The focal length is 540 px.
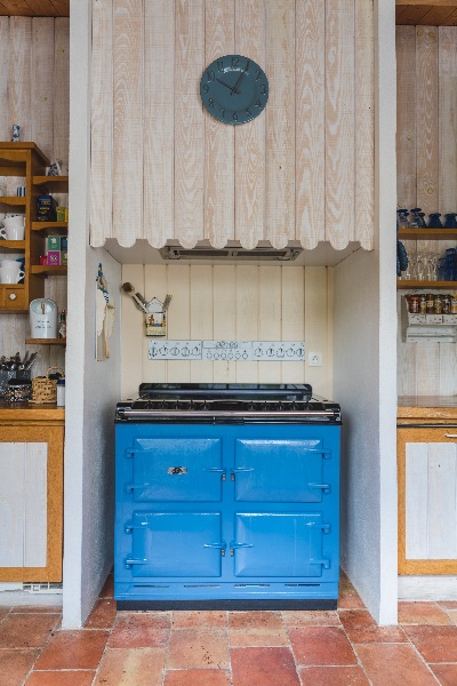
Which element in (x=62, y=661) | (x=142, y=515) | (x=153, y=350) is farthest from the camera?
(x=153, y=350)

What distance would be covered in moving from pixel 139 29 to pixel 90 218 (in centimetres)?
93

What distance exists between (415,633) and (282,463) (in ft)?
3.13

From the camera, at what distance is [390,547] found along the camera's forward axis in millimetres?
2500

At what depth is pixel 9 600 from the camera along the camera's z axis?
2.67 metres

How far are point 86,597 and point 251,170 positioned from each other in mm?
2177

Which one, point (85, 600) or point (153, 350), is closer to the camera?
point (85, 600)

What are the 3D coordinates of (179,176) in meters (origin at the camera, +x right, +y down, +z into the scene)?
(-0.23, -0.79, 2.55)

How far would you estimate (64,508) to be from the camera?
2518 millimetres

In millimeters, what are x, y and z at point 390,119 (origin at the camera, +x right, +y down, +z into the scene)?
(762, -1053, 2523)

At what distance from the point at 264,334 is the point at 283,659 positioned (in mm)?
1783

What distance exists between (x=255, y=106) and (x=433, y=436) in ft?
6.01

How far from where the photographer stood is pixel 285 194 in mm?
2574

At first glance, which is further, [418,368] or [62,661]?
[418,368]

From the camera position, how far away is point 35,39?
3.33m

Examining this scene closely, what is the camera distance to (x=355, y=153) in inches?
102

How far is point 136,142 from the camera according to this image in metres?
2.55

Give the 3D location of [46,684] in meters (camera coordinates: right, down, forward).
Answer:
(-0.70, 1.30, 2.05)

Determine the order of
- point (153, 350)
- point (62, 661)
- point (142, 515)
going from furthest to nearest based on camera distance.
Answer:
point (153, 350), point (142, 515), point (62, 661)

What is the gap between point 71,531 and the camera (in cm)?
249

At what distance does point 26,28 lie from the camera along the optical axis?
10.9ft

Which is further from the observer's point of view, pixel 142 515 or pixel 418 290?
pixel 418 290

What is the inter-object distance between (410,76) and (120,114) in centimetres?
201
